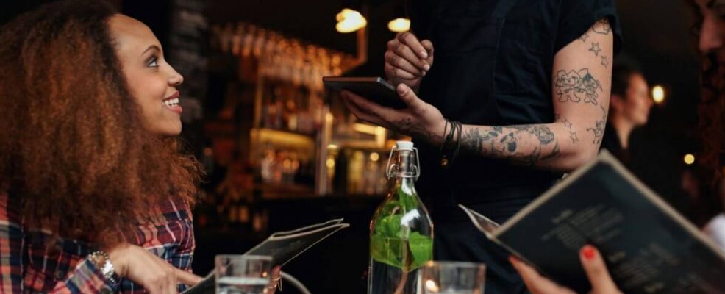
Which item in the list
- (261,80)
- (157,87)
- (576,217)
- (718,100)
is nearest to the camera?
(576,217)

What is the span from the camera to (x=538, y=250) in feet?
4.00

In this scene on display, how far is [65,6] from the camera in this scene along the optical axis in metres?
2.06

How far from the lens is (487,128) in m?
2.12

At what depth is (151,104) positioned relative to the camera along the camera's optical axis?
2074mm

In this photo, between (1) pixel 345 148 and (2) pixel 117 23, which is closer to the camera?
(2) pixel 117 23

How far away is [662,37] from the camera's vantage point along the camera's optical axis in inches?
413

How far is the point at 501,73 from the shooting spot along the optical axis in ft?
7.39

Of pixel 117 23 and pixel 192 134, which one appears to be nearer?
pixel 117 23

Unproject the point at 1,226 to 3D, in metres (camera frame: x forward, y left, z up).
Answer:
(1.80, 0.62, -0.14)

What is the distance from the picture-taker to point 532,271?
128 centimetres

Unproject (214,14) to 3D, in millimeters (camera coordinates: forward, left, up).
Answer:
(9524, 1360, 1220)

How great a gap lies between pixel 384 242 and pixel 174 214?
51 cm

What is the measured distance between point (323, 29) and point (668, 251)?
9246mm

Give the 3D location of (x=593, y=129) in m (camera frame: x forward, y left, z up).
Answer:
(2.19, -0.49, 0.04)

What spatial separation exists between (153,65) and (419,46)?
54 cm

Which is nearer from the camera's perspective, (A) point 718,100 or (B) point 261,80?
(A) point 718,100

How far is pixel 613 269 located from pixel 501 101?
106cm

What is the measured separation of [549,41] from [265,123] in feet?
23.5

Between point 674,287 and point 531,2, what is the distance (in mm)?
1187

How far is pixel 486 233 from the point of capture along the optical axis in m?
1.29

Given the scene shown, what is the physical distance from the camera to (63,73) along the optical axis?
75.2 inches

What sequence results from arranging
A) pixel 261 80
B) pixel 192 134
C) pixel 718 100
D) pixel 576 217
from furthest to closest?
pixel 261 80 > pixel 192 134 > pixel 718 100 > pixel 576 217
